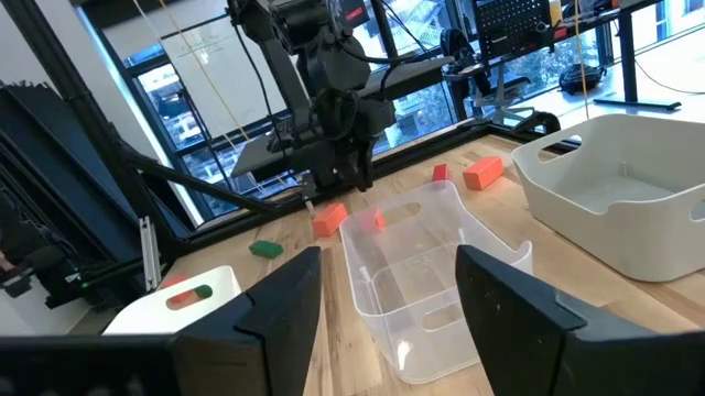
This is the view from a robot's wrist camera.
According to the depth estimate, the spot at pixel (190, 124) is 132.0 inches from the camera.
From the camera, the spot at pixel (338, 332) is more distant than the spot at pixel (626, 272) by 2.6 inches.
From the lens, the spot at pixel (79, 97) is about 24.2 inches away.
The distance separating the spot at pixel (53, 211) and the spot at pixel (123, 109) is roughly 50.6 inches.
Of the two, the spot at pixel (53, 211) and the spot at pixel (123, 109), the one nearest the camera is the spot at pixel (53, 211).
